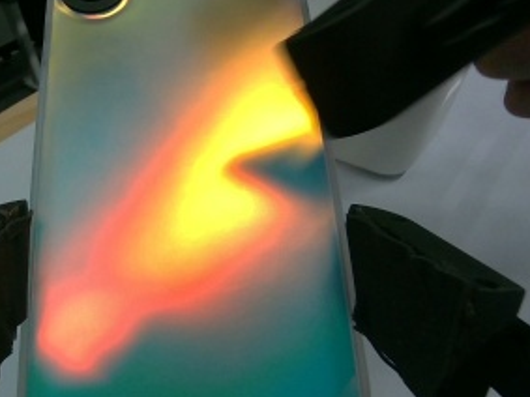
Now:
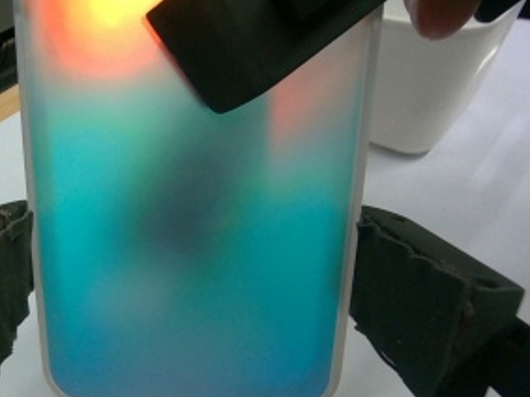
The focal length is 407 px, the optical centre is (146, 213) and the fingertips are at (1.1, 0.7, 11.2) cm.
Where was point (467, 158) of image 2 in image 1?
[440, 178]
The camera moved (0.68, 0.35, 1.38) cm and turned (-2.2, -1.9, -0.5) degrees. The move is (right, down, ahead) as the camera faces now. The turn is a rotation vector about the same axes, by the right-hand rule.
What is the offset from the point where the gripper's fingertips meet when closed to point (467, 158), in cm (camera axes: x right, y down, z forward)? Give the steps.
Same point in image 1: (440, 178)
Lens distortion: small
Corrected for the turn = (440, 178) rotated by (2.2, 1.9, 0.5) degrees = (463, 164)
Disparity in y = 164 - 158 = 6 px, too small to triangulate
Depth by eye ~ 27.3 cm
Right of the camera ~ 21.8 cm
Down from the camera ~ -3.7 cm
From the fingertips = (right, down, depth) - fingertips = (21.8, -3.7, 27.3) - (1.1, 0.7, 11.2) = (20.7, -4.4, 16.1) cm
Between the fingers? no
